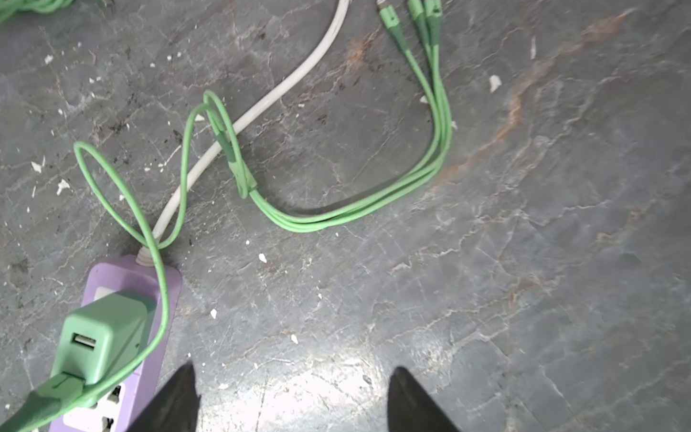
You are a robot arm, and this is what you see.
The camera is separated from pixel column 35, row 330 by 20.6 centimeters.
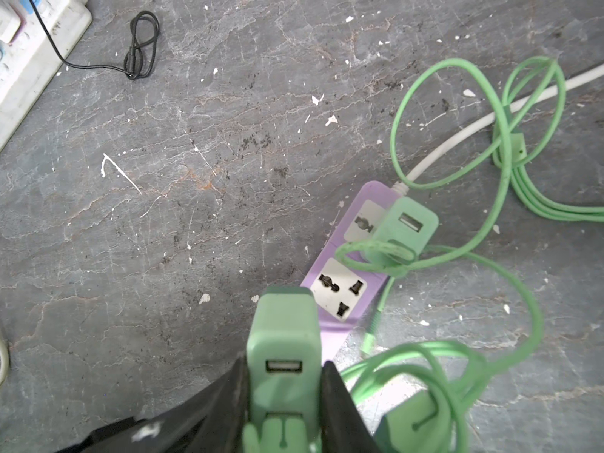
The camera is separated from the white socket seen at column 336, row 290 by 19.3 centimeters.
